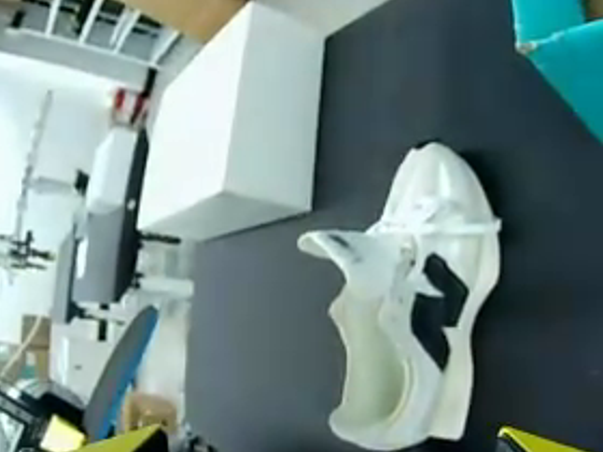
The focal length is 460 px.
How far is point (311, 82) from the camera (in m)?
0.65
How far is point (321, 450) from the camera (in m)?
0.55
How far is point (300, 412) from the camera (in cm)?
59.5
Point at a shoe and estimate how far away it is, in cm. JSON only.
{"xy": [408, 319], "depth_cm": 36.2}
